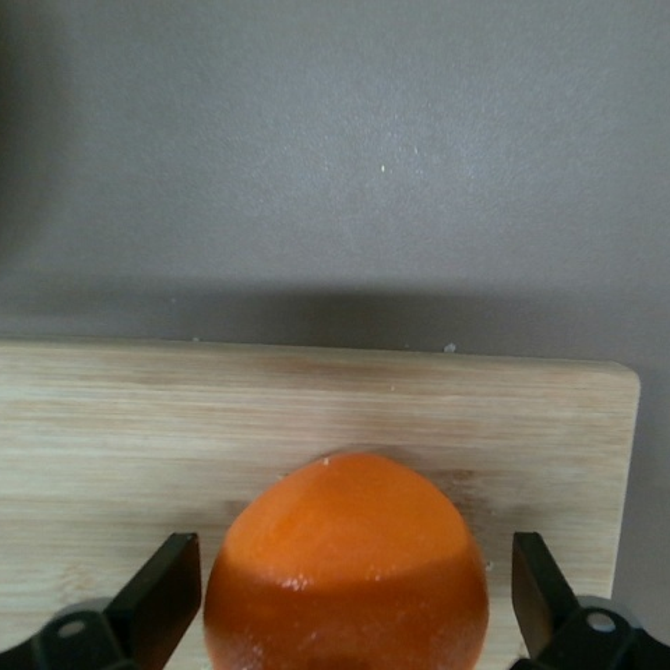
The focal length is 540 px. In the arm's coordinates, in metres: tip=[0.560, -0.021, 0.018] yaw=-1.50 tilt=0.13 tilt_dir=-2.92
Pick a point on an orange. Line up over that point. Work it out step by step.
Orange: pixel (345, 572)
Where the gripper would land: (357, 545)
Offset right in the picture ≈ -0.001 m
Offset up in the picture ≈ 0.017 m, ignoring height (the point only appears below the landing spot because of the viewpoint)
Picture right, in the arm's axes = (cos(yaw), sin(yaw)) = (cos(-1.50), sin(-1.50)) = (0.071, -0.997)
Picture up, in the arm's axes = (-sin(yaw), cos(yaw)) = (0.997, 0.071)
Move = offset right × picture right + offset up × picture up = -0.001 × (0.071, -0.997) + 0.017 × (0.997, 0.071) = (0.017, 0.002) m
Goal = tip + move = (0.560, -0.021) + (0.017, 0.002) = (0.577, -0.019) m
Length of the move = √(0.017² + 0.002²) = 0.017 m
Lined up before the move (within 0.02 m)? 0.017 < 0.02, so yes
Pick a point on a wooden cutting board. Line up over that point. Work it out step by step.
Wooden cutting board: pixel (108, 434)
Where the gripper would land: (357, 545)
Offset right in the picture ≈ -0.076 m
Offset up in the picture ≈ 0.033 m
Picture right, in the arm's axes = (cos(yaw), sin(yaw)) = (cos(-1.50), sin(-1.50)) = (0.071, -0.997)
Picture up, in the arm's axes = (-sin(yaw), cos(yaw)) = (0.997, 0.071)
Move = offset right × picture right + offset up × picture up = -0.076 × (0.071, -0.997) + 0.033 × (0.997, 0.071) = (0.028, 0.078) m
Goal = tip + move = (0.560, -0.021) + (0.028, 0.078) = (0.588, 0.057) m
Length of the move = √(0.028² + 0.078²) = 0.083 m
Lined up before the move (within 0.02 m)? 0.083 ≥ 0.02, so no
